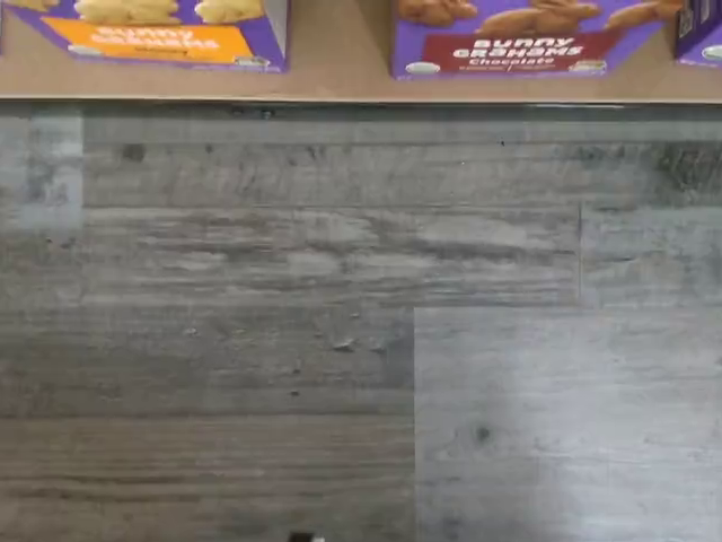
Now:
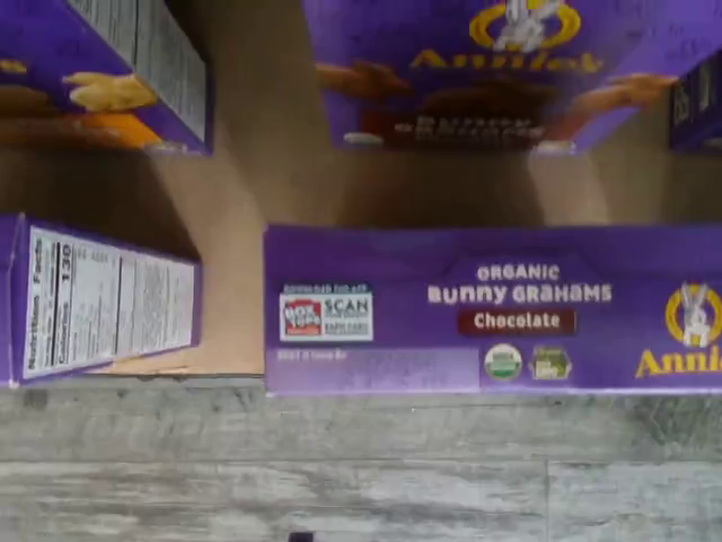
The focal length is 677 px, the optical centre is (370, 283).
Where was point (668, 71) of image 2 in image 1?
out of view
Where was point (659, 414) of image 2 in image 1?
[680, 165]
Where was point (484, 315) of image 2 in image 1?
out of view
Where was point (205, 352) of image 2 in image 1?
[295, 80]
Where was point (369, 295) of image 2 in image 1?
out of view
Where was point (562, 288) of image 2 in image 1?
out of view
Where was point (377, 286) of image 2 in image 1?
out of view
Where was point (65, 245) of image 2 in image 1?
out of view
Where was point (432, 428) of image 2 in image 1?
[480, 179]
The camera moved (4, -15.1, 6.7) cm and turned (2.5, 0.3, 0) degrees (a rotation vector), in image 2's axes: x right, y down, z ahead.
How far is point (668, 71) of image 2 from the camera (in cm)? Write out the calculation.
In image 1: out of view, so can't triangulate
Depth: about 25.1 cm
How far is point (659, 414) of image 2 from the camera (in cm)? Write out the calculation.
In image 1: (680, 165)
Lens distortion: small
Corrected for the turn = (680, 165) rotated by (-2.5, -0.3, 0) degrees = (674, 195)
Shift in y = 195 - 414 = -219 px
Pixels from centre = 195 - 283 = -88 px
Depth = (focal length * move down - pixels from centre * move ahead) / shift = (677 * (-15.1) - (-88) * 6.7) / (-219) = (-10222.7 - (-589.6)) / (-219) = -9633.1 / (-219) = 44.0 cm
